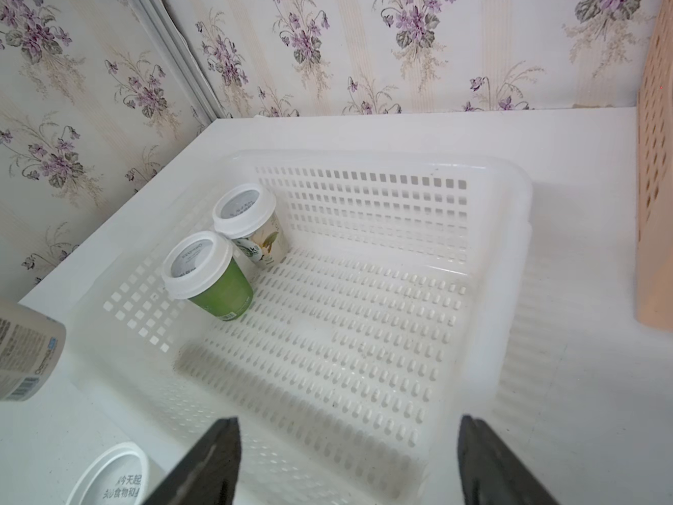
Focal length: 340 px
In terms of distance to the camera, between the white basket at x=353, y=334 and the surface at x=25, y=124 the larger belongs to the surface at x=25, y=124.
